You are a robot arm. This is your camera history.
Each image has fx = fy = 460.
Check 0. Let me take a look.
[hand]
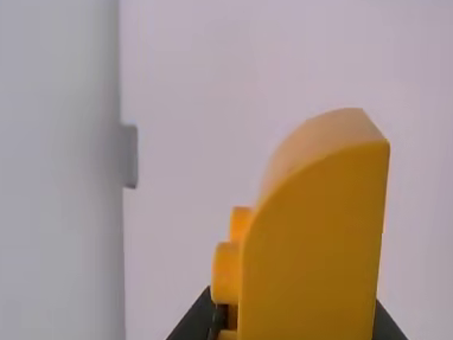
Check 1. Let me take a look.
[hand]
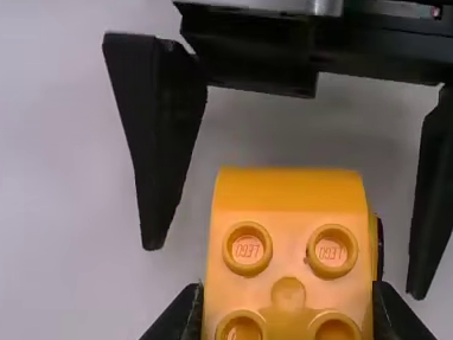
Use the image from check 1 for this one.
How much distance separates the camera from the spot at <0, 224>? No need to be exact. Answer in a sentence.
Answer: I'd say 9 inches.
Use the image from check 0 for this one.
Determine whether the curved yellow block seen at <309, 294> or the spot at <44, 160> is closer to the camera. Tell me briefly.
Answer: Looks like the curved yellow block seen at <309, 294>.
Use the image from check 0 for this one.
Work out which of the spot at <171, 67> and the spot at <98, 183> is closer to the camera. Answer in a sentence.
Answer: The spot at <171, 67> is the nearer one.
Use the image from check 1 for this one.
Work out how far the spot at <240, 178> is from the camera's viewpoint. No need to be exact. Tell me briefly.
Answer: Roughly 4 inches.
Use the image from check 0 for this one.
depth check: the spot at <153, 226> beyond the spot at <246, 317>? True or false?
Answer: True
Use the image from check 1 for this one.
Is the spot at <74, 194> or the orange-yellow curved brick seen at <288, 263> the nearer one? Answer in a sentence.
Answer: The orange-yellow curved brick seen at <288, 263> is nearer the lens.
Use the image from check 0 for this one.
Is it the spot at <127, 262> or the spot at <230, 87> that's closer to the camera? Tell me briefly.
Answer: The spot at <230, 87>, I think.
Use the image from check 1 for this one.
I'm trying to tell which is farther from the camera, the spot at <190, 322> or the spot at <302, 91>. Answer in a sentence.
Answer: The more distant is the spot at <302, 91>.
